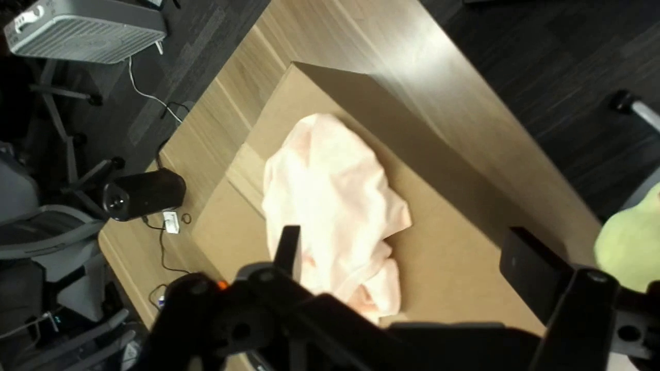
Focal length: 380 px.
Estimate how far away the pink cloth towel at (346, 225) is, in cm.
46.8
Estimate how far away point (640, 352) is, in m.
0.112
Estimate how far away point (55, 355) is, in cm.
246.7
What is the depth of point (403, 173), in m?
0.456
